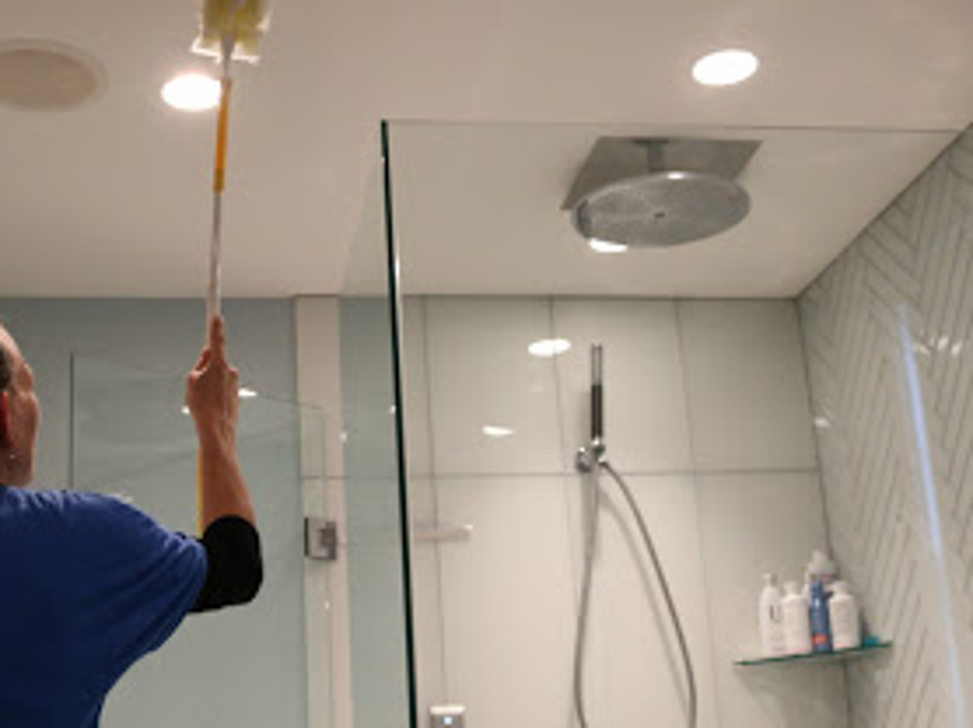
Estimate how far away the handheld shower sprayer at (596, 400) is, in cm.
227.9
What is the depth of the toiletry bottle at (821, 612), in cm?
222.3
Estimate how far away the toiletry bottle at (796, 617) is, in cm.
222.7
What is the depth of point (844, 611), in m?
2.229
